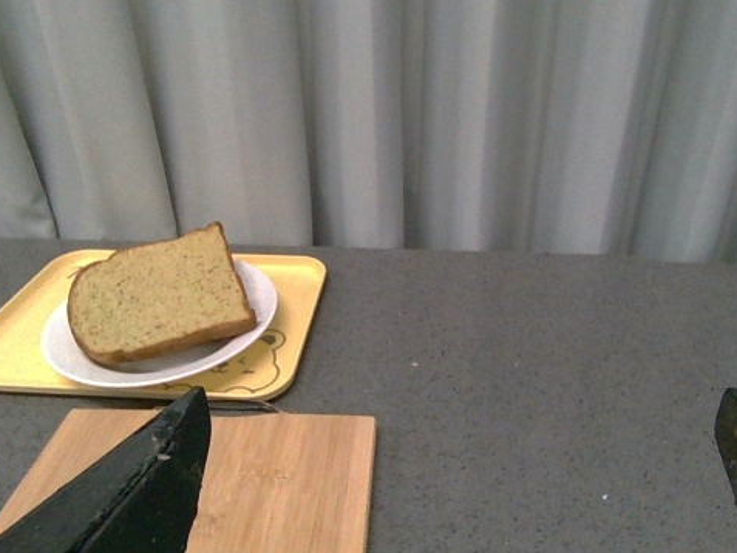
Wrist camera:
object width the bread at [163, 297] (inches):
5.6
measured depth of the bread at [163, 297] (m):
0.531
